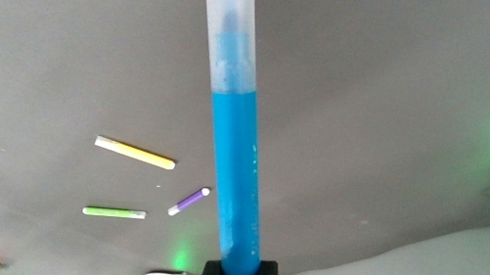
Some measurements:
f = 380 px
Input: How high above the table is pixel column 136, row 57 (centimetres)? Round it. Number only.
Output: 0
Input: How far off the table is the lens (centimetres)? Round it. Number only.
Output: 37
